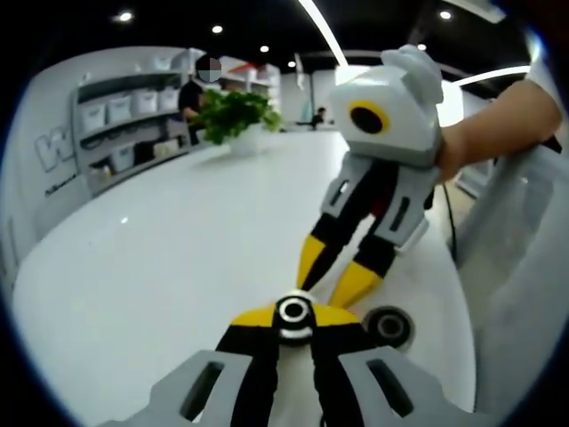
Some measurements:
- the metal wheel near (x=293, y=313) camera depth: 0.121 metres
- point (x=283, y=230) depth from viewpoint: 0.246 metres
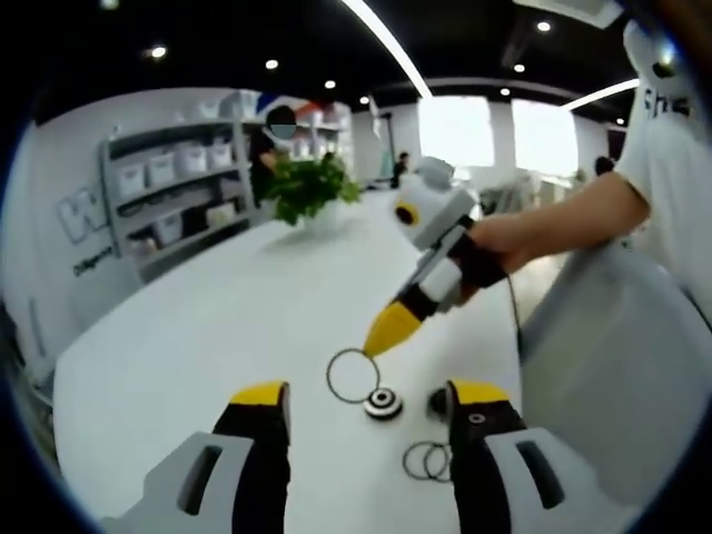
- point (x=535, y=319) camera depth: 0.277 metres
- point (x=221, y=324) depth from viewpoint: 0.417 metres
